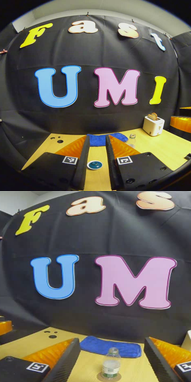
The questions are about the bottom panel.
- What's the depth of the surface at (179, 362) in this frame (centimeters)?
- 7.2 centimeters
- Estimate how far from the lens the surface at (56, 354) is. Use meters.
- 0.102 meters
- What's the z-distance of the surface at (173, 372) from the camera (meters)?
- 0.062 meters
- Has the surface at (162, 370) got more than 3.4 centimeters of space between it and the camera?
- Yes
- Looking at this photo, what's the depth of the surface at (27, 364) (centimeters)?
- 7.1 centimeters
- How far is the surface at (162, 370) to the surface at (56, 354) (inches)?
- 3.7 inches
